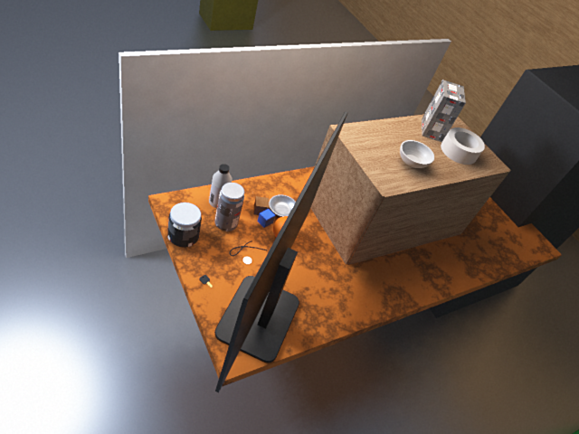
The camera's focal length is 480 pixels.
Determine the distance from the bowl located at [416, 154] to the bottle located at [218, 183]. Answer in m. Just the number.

0.58

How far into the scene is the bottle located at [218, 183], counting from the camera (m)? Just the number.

1.42

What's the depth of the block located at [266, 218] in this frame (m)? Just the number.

1.46

